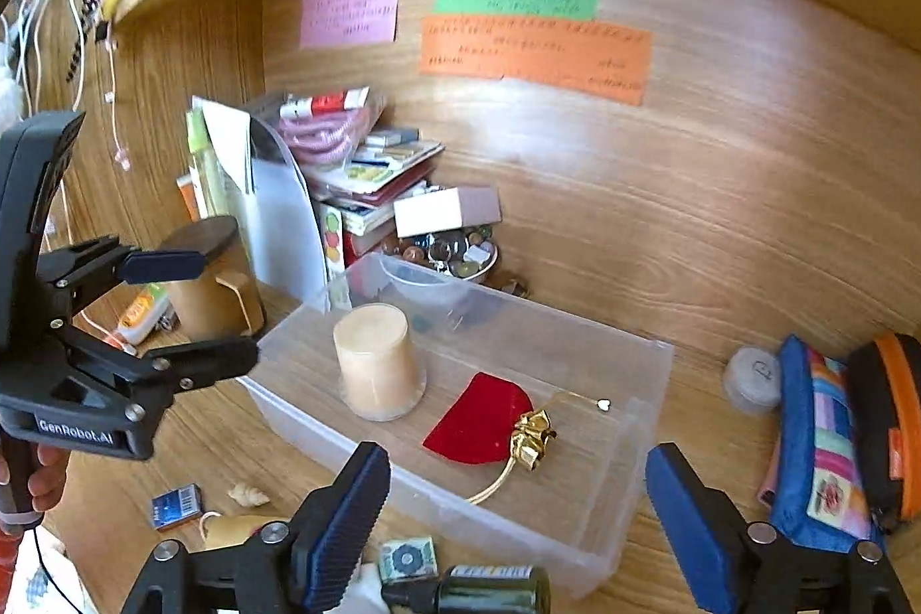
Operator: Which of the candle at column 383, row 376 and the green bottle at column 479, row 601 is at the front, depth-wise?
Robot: Should be the green bottle.
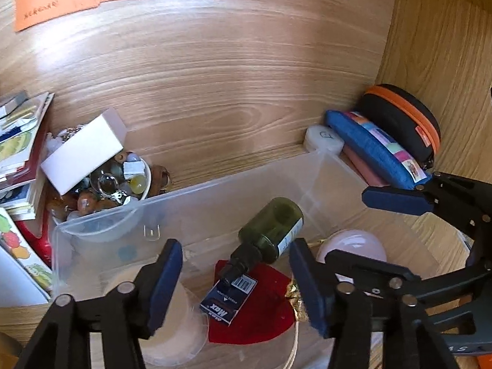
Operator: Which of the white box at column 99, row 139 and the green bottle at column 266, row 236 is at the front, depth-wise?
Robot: Should be the white box.
